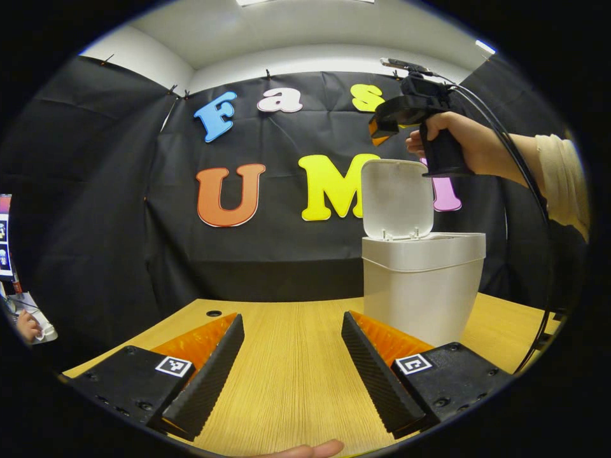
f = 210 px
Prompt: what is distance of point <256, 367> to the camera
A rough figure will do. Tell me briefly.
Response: From the viewpoint of this photo, point <256, 367> is 12 inches away.

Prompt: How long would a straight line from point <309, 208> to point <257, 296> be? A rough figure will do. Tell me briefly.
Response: Taking depth into account, point <309, 208> and point <257, 296> are 17 inches apart.

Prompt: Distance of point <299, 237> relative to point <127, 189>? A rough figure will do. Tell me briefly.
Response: Measured point to point, point <127, 189> and point <299, 237> are 28 inches apart.

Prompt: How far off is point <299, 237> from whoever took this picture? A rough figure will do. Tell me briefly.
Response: From the lens, point <299, 237> is about 29 inches away.

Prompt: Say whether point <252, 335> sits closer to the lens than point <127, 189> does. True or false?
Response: True.

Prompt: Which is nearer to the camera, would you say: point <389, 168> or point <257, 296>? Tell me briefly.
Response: For point <389, 168> versus point <257, 296>, closer to the camera is point <389, 168>.

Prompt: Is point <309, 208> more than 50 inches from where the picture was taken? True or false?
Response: False.

